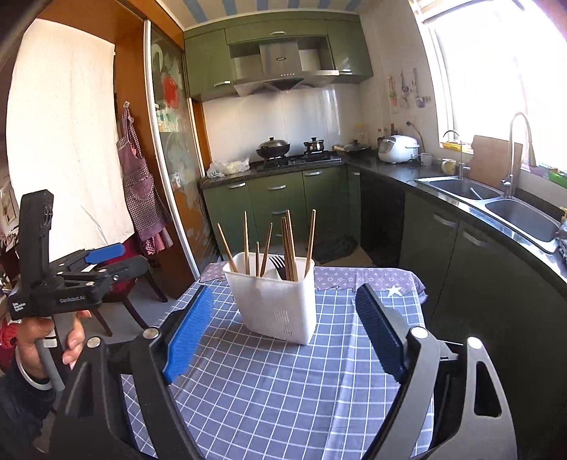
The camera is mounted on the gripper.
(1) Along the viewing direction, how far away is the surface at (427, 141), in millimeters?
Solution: approx. 1279 millimeters
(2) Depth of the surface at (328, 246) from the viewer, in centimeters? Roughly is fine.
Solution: approx. 203 centimeters
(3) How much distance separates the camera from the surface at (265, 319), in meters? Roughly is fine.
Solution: approx. 0.36 meters
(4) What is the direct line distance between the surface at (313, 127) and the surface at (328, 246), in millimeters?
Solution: approx. 1257 millimeters
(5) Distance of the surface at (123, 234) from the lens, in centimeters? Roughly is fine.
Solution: approx. 107 centimeters
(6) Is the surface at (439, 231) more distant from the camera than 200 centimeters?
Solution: no
